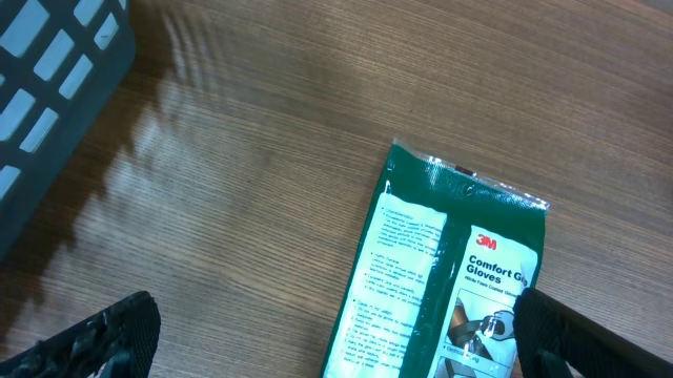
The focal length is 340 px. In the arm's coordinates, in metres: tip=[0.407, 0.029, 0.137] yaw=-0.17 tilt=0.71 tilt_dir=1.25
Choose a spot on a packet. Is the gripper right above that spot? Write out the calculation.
Packet: at (449, 255)
Where the gripper would land: (309, 288)
Error right in the picture ≈ 0.098 m
Error up in the picture ≈ 0.023 m
Picture right, in the arm's axes = (cos(yaw), sin(yaw)) = (cos(-0.17), sin(-0.17)) = (0.986, -0.169)
Picture up, in the arm's axes = (-sin(yaw), cos(yaw)) = (0.169, 0.986)
Move = error right × picture right + error up × picture up = 0.098 × (0.986, -0.169) + 0.023 × (0.169, 0.986) = (0.101, 0.006) m
Goal = tip + move = (0.407, 0.029) + (0.101, 0.006) = (0.508, 0.035) m
Distance to move = √(0.101² + 0.006²) = 0.101 m
Lined up (within 0.02 m)? 0.101 ≥ 0.02, so no
